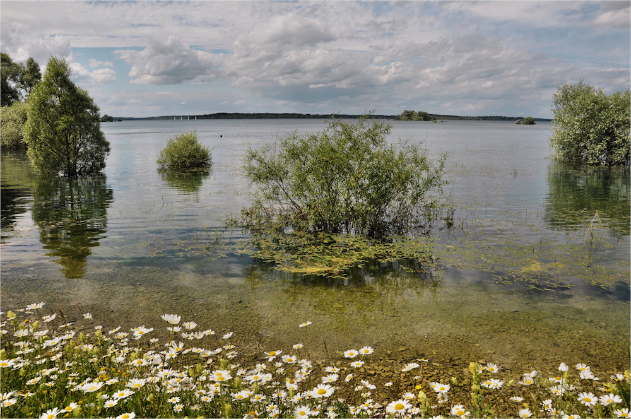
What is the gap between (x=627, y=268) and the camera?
424 inches

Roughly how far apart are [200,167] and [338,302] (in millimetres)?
29264

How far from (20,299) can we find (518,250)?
1379 cm

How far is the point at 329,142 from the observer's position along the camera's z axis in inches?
576

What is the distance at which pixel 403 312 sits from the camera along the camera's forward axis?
8500 millimetres

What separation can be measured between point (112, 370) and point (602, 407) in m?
5.61

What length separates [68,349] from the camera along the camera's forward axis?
5098mm

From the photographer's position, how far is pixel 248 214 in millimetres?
16078

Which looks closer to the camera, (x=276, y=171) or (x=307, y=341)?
(x=307, y=341)

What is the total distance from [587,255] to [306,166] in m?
9.58

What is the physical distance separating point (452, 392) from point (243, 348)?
3515 mm

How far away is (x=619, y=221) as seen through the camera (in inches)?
633

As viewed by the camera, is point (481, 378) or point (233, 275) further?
point (233, 275)

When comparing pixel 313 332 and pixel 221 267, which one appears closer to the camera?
pixel 313 332

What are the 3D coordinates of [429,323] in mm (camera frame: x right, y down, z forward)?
(2315, 2315, 7945)

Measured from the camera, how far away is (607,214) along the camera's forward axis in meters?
17.5

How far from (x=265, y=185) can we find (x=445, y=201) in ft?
32.7

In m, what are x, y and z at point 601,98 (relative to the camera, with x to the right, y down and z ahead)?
(24.35, -9.50, 33.34)

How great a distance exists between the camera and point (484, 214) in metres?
17.9

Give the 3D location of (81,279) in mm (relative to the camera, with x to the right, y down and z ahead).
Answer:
(-6179, 1838, 10305)

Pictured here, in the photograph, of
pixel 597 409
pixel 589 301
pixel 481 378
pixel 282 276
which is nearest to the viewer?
pixel 597 409

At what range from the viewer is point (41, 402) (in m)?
4.07

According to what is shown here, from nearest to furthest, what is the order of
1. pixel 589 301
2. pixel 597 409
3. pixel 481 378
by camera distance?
pixel 597 409 < pixel 481 378 < pixel 589 301
